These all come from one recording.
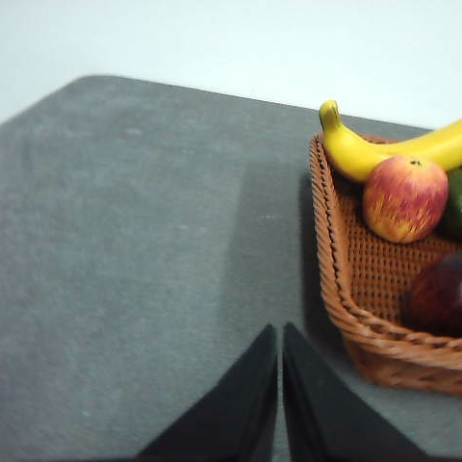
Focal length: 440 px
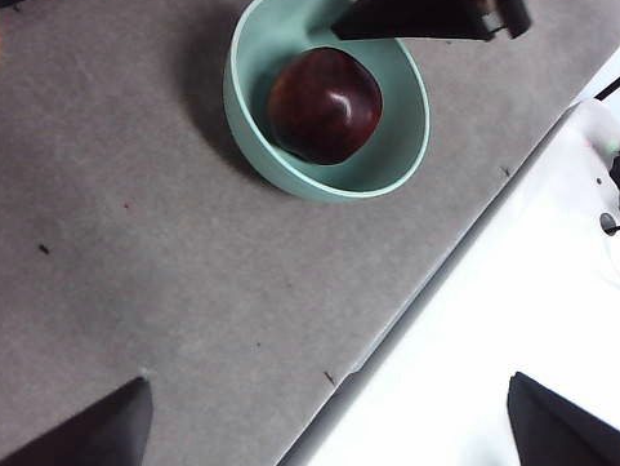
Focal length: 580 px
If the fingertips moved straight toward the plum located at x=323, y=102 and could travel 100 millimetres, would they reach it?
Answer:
nope
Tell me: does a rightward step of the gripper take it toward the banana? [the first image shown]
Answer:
yep
